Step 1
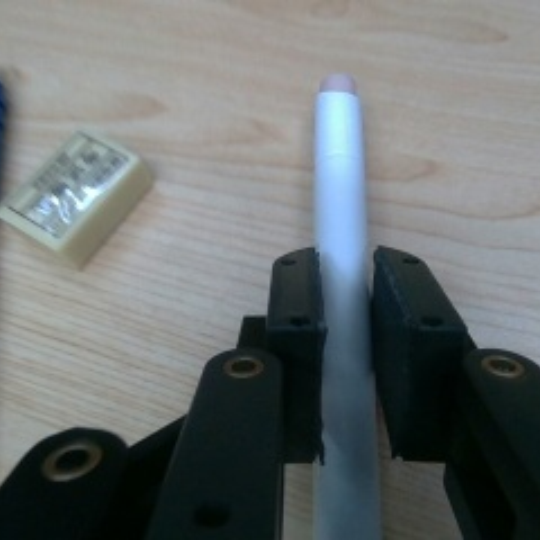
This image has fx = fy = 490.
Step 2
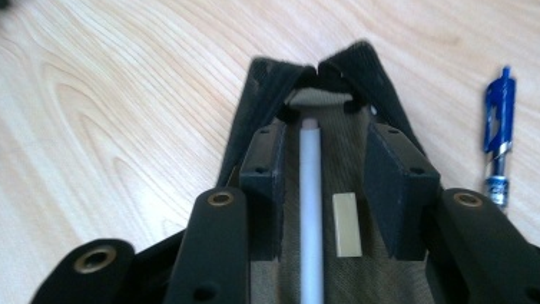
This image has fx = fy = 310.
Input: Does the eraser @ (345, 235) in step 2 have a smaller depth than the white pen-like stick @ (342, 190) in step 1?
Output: No
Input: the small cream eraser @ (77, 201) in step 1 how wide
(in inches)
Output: About 1.3 inches
